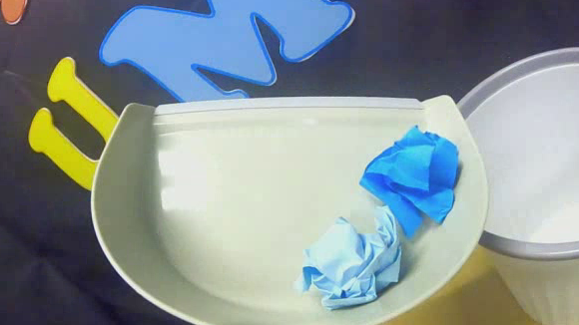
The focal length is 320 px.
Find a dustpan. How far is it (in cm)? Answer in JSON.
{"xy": [247, 207], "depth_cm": 17.1}
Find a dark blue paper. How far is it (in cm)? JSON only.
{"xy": [414, 175], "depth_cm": 15.0}
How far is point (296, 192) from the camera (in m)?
0.172
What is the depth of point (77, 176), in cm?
60.7
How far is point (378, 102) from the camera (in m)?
0.183
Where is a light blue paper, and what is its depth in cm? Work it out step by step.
Pixel: (352, 263)
Edge pixels: (302, 272), (402, 249)
Apparent span = sqrt((402 - 302)^2 + (272 - 249)^2) = 103 px
True span: about 5.1 cm
Depth = focal length * true span / apparent span = 320 * 5.1 / 103 = 15.8 cm
